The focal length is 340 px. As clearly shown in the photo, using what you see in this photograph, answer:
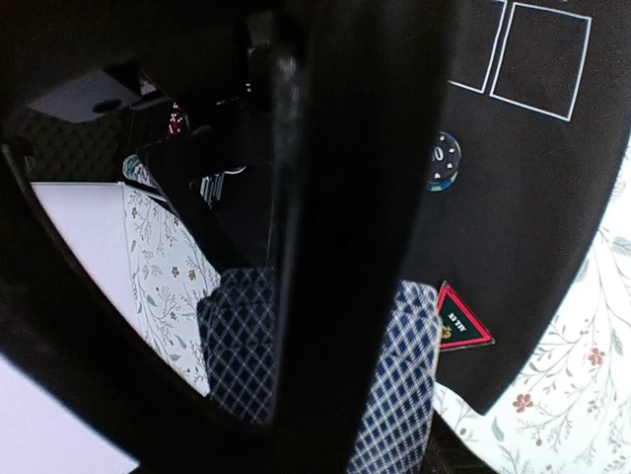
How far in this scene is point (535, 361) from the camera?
22.7cm

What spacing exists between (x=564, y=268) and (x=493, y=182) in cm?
8.9

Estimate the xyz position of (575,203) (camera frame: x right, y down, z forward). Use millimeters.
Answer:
(198, -22, 199)

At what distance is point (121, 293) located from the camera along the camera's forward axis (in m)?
0.507

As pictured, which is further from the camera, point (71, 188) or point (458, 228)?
point (71, 188)

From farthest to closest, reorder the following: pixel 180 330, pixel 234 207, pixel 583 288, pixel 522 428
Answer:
1. pixel 180 330
2. pixel 234 207
3. pixel 522 428
4. pixel 583 288

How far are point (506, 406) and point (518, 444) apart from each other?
48 mm

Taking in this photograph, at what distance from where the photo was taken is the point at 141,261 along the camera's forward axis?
0.506 metres

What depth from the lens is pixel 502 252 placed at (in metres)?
0.240

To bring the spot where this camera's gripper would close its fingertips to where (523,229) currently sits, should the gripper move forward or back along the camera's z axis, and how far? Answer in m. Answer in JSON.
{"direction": "forward", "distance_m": 0.135}

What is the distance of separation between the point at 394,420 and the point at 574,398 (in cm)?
27.4

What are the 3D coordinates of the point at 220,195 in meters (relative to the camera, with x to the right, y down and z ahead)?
(-0.110, -0.045, 0.390)

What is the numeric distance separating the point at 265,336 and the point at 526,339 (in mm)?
248

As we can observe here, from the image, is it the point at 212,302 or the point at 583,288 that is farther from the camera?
the point at 583,288

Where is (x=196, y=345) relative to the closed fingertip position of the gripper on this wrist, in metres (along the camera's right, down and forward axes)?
(-0.166, 0.108, 0.349)

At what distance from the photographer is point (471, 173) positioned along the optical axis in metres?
0.251

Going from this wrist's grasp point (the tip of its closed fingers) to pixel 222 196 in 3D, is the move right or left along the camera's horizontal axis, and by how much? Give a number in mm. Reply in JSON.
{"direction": "left", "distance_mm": 108}

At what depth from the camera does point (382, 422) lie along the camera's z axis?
0.214 feet

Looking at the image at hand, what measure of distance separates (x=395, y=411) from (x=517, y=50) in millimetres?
285

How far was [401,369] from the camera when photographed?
64 mm

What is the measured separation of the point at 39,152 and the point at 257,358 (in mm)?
455

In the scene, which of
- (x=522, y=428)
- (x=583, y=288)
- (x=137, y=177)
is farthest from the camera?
(x=137, y=177)

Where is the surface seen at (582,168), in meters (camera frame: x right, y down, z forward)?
(0.203, -0.048, 0.194)

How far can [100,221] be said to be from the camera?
1.603ft

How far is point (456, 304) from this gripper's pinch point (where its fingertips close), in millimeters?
206

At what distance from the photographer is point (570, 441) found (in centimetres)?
20.4

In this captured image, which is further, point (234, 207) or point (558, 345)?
point (234, 207)
